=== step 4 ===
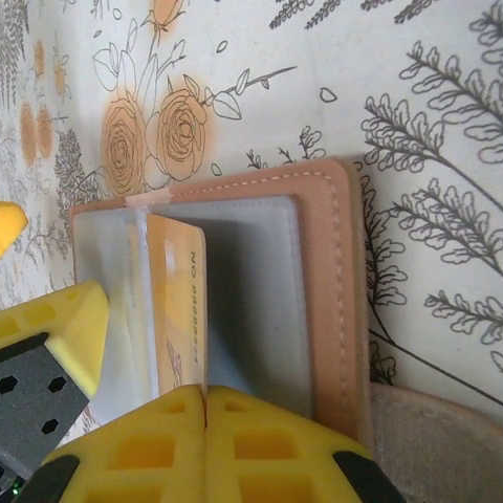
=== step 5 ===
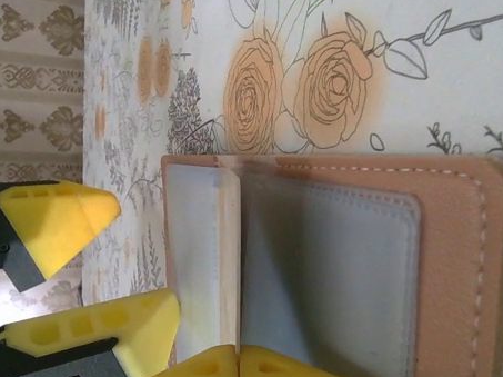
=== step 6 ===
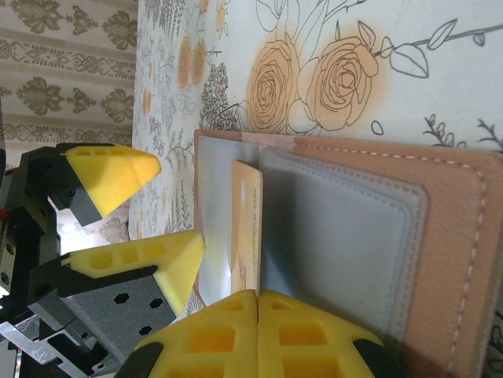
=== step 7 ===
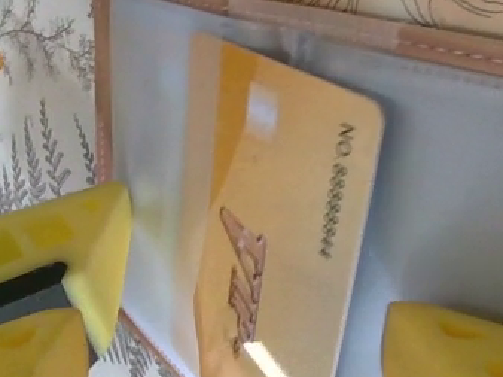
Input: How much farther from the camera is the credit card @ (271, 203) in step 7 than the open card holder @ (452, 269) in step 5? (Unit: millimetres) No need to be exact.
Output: 55
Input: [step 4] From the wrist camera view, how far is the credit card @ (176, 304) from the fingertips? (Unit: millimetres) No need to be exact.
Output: 27
